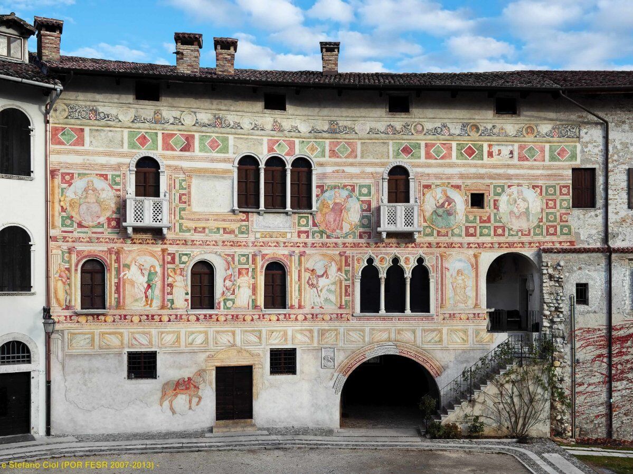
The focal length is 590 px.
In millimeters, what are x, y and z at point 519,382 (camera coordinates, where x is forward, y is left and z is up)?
(19106, -6582, -4730)

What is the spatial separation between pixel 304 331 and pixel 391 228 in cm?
450

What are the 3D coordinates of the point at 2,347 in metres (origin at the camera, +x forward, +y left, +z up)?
(17.54, 9.34, -3.30)

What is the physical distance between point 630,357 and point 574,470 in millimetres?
5518

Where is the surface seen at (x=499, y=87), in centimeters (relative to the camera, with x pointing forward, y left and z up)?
(1918, -595, 489)

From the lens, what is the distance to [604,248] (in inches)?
784

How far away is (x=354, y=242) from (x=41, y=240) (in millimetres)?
9860

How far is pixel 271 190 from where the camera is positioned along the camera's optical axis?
64.6 feet

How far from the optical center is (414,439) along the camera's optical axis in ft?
61.4

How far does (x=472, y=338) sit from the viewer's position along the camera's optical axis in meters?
20.0

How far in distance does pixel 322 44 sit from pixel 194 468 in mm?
14575

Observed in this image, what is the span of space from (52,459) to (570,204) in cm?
1804

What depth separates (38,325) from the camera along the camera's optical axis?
17926 millimetres

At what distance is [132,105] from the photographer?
1883cm

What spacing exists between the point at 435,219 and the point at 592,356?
7.02 meters

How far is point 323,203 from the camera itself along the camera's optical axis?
19750 millimetres

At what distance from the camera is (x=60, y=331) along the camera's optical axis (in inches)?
720

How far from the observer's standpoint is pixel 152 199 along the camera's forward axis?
1838cm
